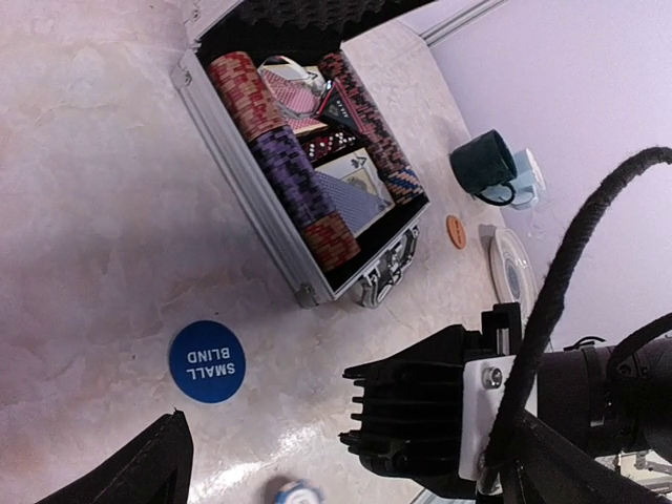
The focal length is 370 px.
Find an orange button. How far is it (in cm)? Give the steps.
Position in the image: (455, 231)
Edge pixels: (451, 216), (462, 249)
Apparent size = √((462 − 451)² + (249 − 216)²) = 35 px
Real size ≈ 4.8 cm
Depth = focal length × real size ÷ apparent size = 370 × 4.8 ÷ 35 = 50.7 cm
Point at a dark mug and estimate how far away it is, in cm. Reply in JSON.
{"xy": [484, 166], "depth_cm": 53.5}
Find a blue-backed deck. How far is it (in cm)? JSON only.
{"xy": [352, 200], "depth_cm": 30.7}
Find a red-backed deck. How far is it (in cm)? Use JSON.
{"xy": [290, 88], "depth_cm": 28.3}
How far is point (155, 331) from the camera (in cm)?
18.6
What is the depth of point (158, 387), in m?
0.176
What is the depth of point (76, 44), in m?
0.184
